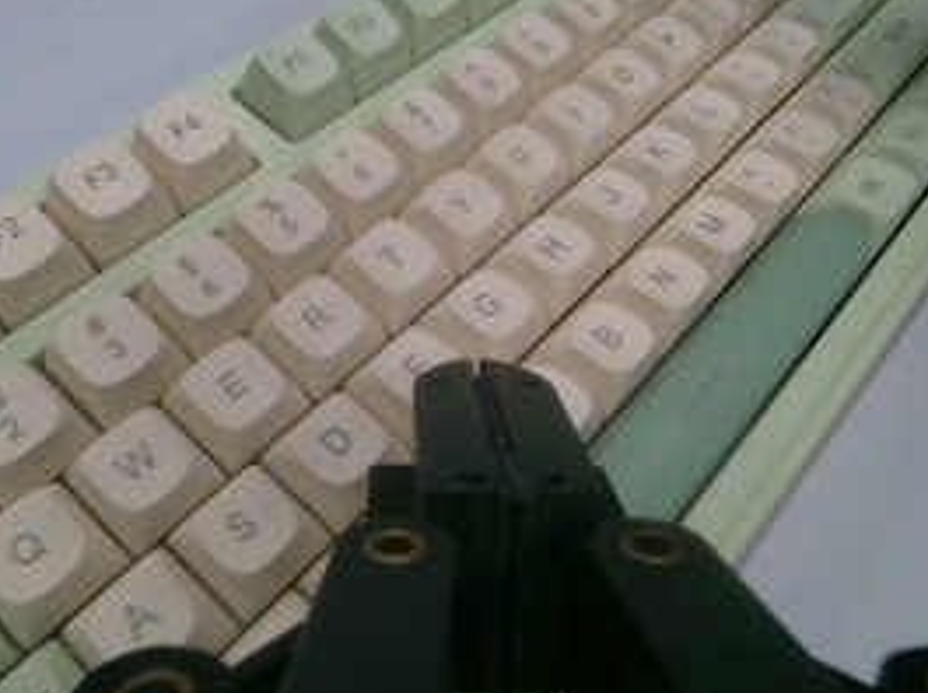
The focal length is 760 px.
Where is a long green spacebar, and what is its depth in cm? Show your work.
Position in the image: (677, 428)
Opposite edges: (695, 326), (776, 387)
Apparent size = sqrt((776 - 695)^2 + (387 - 326)^2) = 101 px
Physical size ≈ 1.8 cm
Depth = focal length * physical size / apparent size = 760 * 1.8 / 101 = 13.5 cm
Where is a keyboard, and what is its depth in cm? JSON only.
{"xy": [625, 176], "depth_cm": 15.4}
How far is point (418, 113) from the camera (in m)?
0.15
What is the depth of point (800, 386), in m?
0.14
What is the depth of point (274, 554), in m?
0.11
